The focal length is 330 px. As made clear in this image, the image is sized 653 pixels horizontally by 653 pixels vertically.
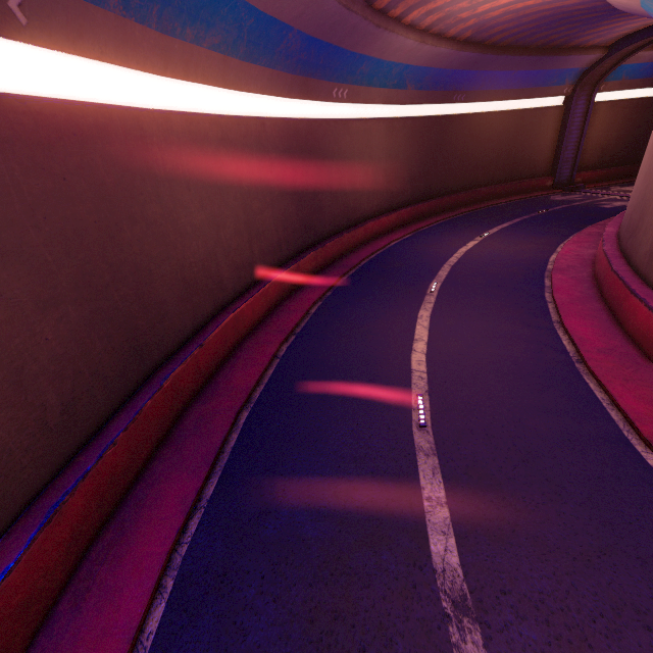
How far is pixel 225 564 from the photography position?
5941mm

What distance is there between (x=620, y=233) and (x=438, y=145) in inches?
683

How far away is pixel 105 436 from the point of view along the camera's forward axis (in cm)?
711

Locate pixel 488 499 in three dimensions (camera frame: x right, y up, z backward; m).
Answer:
(3.24, -3.46, -6.54)

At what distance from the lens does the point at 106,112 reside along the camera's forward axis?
741 cm

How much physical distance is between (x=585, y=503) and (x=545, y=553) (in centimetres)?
147

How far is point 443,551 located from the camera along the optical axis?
580 centimetres

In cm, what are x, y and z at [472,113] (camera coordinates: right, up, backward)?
(1280, 1860, -2855)

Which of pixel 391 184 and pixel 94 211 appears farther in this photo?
pixel 391 184

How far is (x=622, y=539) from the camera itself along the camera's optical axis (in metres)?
5.71

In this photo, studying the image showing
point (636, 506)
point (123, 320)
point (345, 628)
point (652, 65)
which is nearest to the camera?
point (345, 628)

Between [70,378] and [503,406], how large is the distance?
33.3 feet

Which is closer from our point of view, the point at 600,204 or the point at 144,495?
the point at 144,495

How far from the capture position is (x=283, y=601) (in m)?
5.38

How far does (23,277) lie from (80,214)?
188 centimetres

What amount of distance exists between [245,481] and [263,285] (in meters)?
8.73

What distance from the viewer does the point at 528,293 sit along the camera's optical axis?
14.3 meters

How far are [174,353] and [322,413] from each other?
4.84 m

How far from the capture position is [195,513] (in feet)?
22.5

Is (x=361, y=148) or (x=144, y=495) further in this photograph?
(x=361, y=148)

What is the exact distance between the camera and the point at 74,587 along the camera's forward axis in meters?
5.73

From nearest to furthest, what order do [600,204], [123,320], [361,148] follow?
[123,320], [361,148], [600,204]

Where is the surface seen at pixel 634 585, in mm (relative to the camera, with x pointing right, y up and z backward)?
(4840, -4069, -5137)
